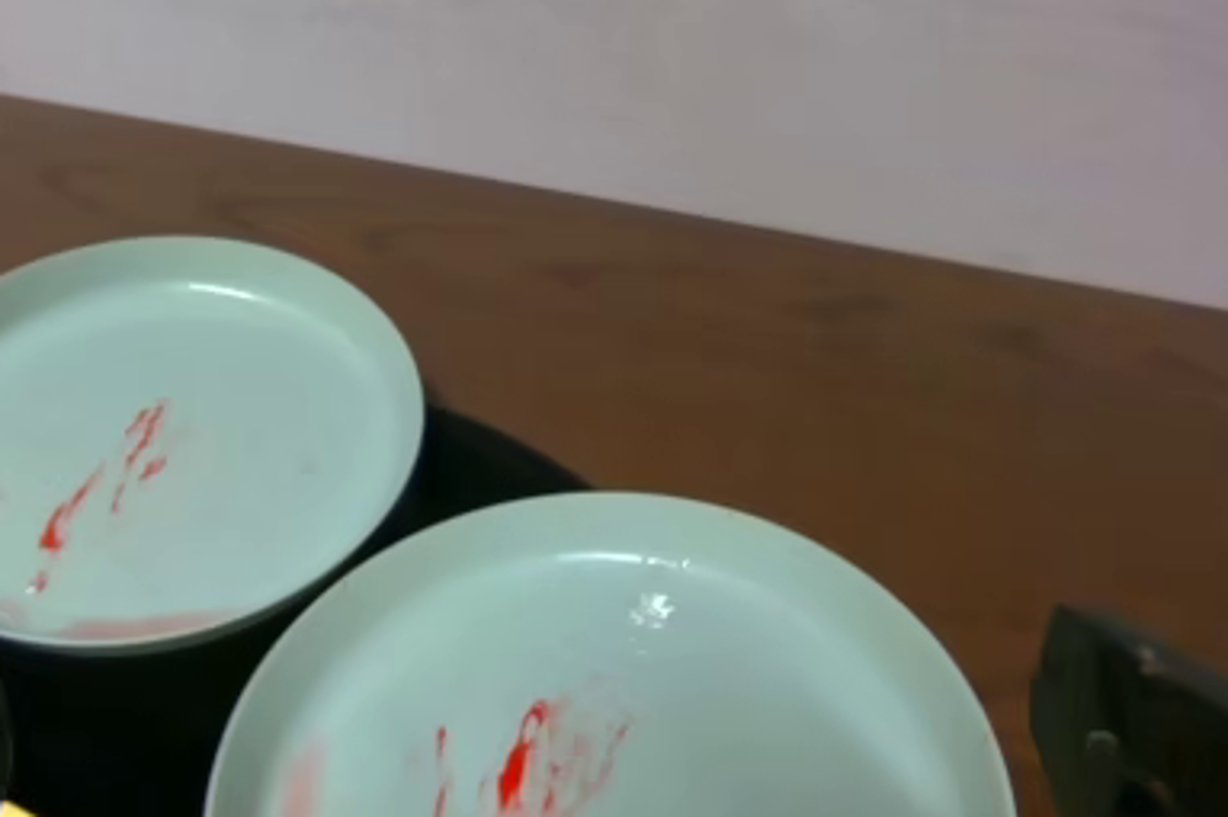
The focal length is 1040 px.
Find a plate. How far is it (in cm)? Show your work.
Position in the image: (607, 706)
Edge pixels: (242, 701), (976, 701)
Size in pixels = 976 - 242 = 734 px
True size ≈ 18.3 cm
Distance from the camera = focal length × true size / size in pixels = 1040 × 18.3 / 734 = 25.9 cm
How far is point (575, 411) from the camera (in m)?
0.426
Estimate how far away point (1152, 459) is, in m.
0.424
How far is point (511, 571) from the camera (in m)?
0.314
